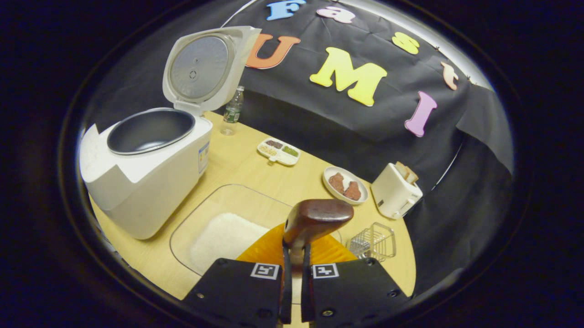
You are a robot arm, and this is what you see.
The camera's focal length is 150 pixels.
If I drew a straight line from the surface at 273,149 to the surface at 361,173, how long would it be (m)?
0.571 metres
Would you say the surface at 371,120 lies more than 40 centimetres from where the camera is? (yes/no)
yes
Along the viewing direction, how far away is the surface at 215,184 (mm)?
325 millimetres
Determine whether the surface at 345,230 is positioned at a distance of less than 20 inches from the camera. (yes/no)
yes
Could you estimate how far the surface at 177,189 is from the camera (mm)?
193 millimetres
